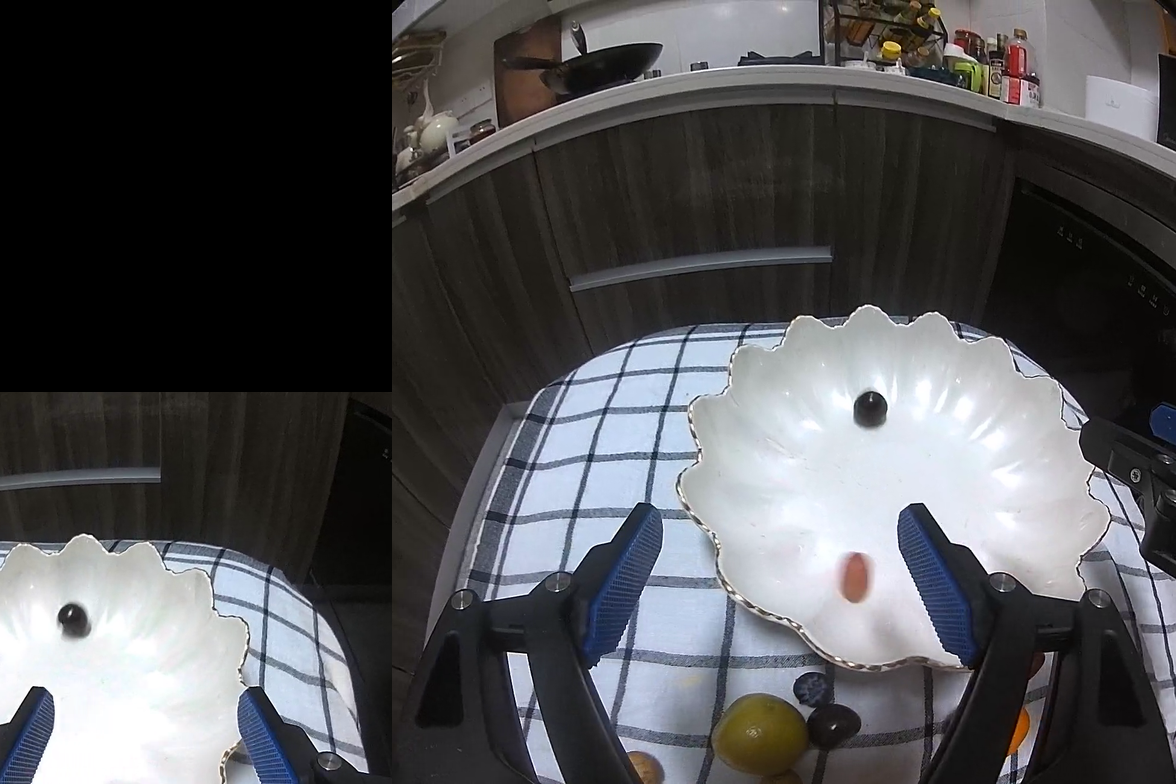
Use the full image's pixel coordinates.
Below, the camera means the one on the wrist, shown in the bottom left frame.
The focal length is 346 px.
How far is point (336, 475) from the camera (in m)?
0.654
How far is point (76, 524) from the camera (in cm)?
83.2
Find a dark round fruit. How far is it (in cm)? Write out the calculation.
Pixel: (74, 621)
Endpoints: (67, 603), (79, 638)
Span in pixels = √((79 − 67)² + (638 − 603)²) = 37 px
Real span ≈ 3.4 cm
Distance = focal length × real span / span in pixels = 346 × 3.4 / 37 = 31.8 cm
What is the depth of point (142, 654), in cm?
28.9
